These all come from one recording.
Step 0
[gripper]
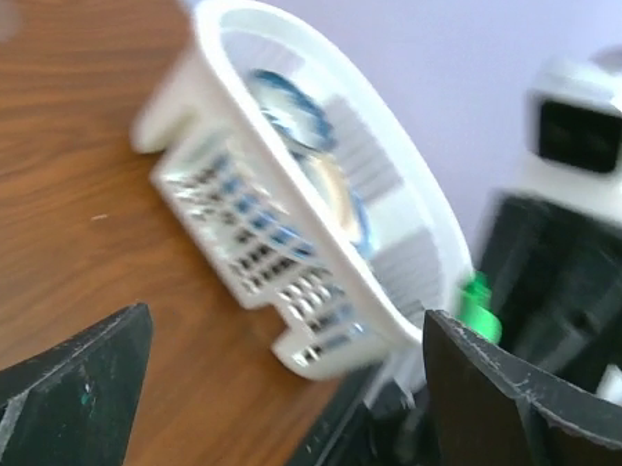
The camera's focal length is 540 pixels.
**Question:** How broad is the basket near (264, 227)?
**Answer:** The estimated width of the basket near (264, 227) is 33.9 cm.

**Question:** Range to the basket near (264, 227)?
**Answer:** The distance from the camera to the basket near (264, 227) is 50.4 cm.

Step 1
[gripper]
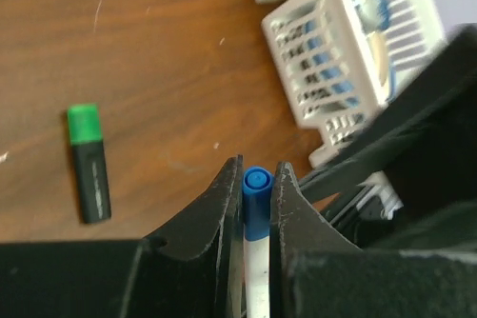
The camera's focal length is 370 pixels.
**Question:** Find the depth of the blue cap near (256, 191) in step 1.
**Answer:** The z-distance from the camera to the blue cap near (256, 191) in step 1 is 12.5 cm.

